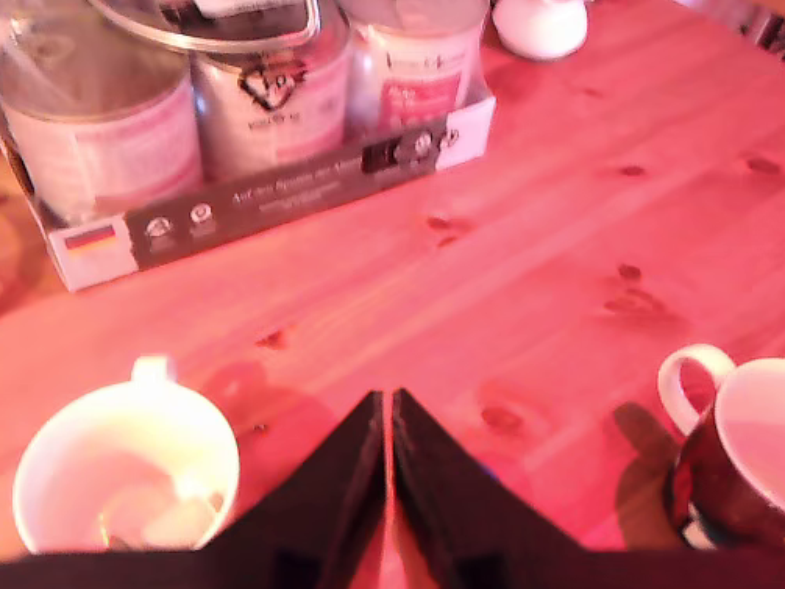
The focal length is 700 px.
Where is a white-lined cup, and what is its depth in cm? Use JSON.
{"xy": [128, 483], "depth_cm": 33.7}
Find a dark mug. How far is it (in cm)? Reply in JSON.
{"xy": [767, 466], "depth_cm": 34.0}
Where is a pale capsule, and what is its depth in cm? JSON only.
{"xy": [169, 513], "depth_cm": 33.3}
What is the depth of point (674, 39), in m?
0.662
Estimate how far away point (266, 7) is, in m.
0.419
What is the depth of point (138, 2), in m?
0.412
